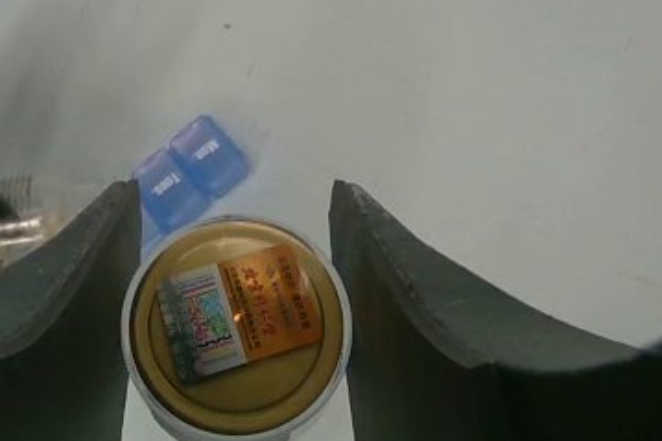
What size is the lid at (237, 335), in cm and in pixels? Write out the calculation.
True size ≈ 3.5 cm
Edges: (237, 218), (237, 434)
Size in the image = 434 - 218 = 216 px
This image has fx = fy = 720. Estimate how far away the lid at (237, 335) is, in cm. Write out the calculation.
Distance = focal length × true size / size in the image = 720 × 3.5 / 216 = 11.7 cm
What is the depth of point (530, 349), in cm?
6.6
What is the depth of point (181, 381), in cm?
11.1
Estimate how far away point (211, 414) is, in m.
0.11
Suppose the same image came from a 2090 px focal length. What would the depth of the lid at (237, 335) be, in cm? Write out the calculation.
Distance = focal length × true size / size in the image = 2090 × 3.5 / 216 = 33.9 cm
